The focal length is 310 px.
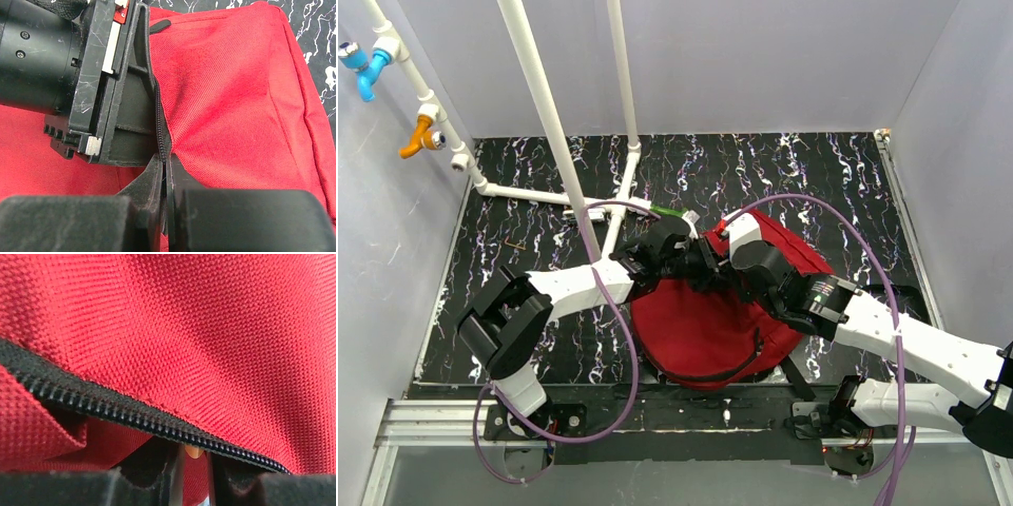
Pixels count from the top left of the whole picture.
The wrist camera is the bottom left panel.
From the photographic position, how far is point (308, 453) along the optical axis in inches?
3.95

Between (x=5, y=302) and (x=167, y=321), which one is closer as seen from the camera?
(x=5, y=302)

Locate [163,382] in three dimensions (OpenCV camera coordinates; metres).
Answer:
(-0.001, 0.001, 0.085)

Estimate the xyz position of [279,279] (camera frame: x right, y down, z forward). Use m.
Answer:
(0.033, -0.030, 0.088)

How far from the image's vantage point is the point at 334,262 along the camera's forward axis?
92mm

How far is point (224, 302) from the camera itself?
0.292 ft

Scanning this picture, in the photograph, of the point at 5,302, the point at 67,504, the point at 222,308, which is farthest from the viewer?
the point at 222,308

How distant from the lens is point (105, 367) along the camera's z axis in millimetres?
80

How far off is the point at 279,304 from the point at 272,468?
4.9cm

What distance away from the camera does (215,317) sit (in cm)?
9.0

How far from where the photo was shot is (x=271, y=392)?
95 mm

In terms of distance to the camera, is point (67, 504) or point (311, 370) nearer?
point (67, 504)

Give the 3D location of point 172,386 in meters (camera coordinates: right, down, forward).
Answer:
(0.002, 0.002, 0.086)

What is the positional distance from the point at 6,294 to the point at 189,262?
1.81 inches

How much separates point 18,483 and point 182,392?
0.186 ft

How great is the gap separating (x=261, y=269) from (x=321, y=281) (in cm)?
2.2

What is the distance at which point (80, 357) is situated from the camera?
77 mm

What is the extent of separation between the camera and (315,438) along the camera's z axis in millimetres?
98

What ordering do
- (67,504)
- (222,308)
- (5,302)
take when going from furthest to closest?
1. (222,308)
2. (5,302)
3. (67,504)

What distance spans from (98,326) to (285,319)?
55mm

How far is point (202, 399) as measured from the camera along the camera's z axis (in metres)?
0.089
